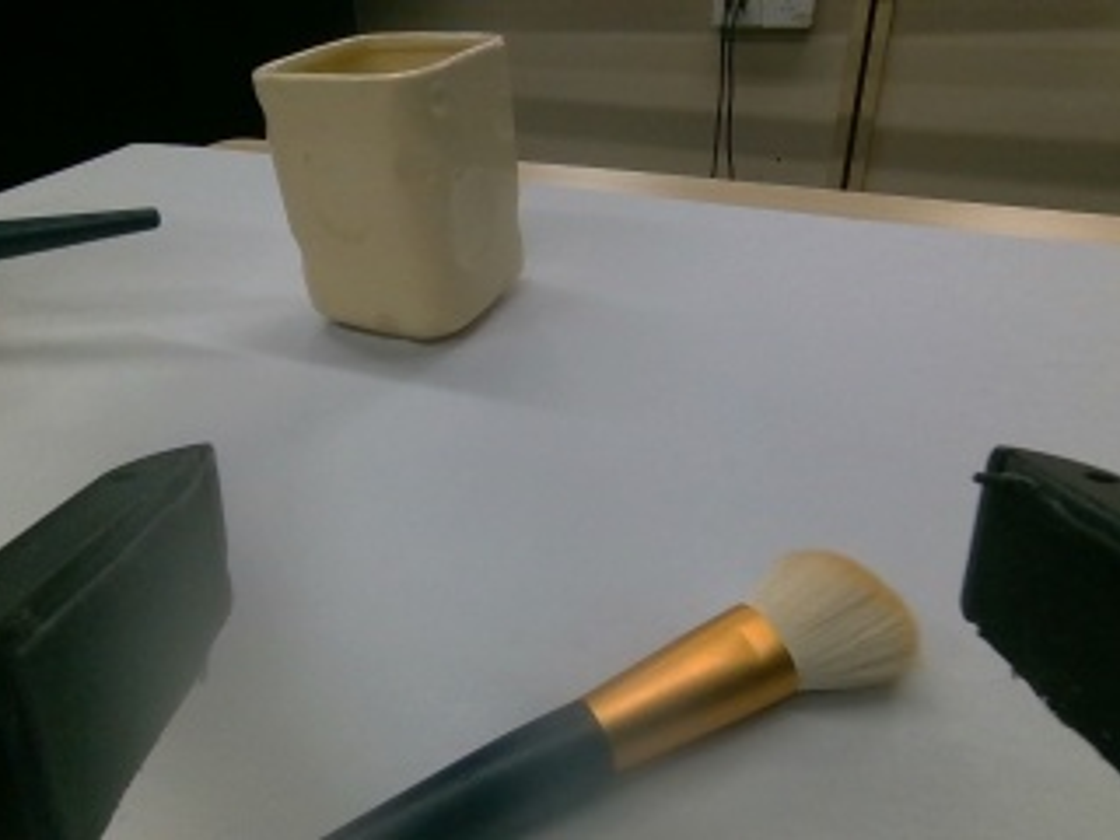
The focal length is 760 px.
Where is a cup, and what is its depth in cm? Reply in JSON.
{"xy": [386, 113], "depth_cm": 26.5}
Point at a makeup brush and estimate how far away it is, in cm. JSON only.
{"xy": [820, 631], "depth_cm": 17.0}
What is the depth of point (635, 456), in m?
0.253
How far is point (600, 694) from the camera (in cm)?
16.5
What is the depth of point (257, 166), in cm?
57.0
